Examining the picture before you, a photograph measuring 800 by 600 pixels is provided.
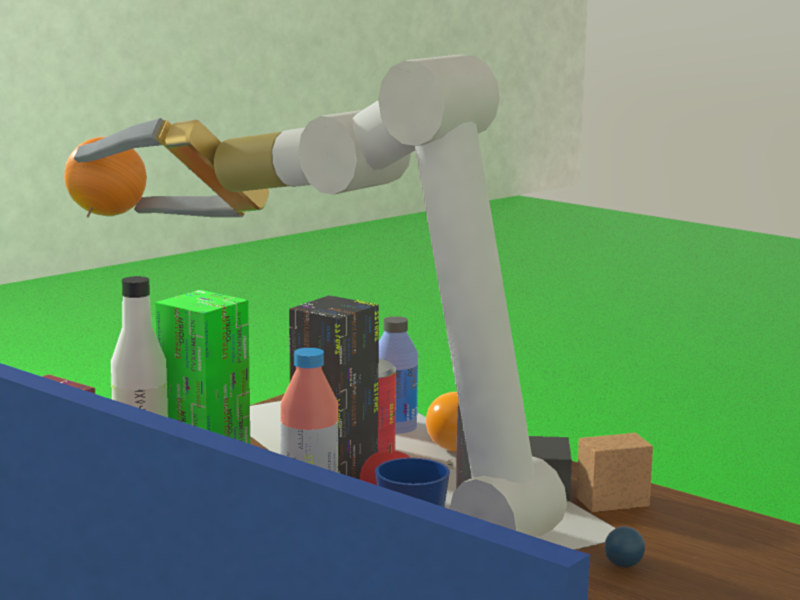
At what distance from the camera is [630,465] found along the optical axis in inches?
62.17

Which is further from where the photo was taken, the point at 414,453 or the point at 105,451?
the point at 414,453

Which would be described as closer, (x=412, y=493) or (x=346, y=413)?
(x=412, y=493)

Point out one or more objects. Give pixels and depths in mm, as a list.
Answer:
- box (614, 472): 1576 mm

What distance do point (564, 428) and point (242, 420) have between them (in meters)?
2.244

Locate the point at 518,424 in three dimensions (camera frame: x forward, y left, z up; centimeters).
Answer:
(113.9, -9.1, -9.6)

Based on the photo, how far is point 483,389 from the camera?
44.45 inches

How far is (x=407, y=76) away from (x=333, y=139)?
11.1cm

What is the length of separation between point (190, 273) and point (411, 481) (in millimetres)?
4017

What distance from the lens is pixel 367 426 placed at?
1616 mm

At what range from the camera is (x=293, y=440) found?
150.9 centimetres

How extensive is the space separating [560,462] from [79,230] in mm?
4051

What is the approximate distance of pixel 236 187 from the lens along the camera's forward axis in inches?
50.71

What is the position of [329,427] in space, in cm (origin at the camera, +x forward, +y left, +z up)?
(151.1, 7.2, -13.1)

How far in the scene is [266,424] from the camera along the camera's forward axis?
183.8 cm

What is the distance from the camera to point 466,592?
783 millimetres

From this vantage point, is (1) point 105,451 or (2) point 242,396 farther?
(2) point 242,396

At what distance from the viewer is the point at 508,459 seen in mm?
1135
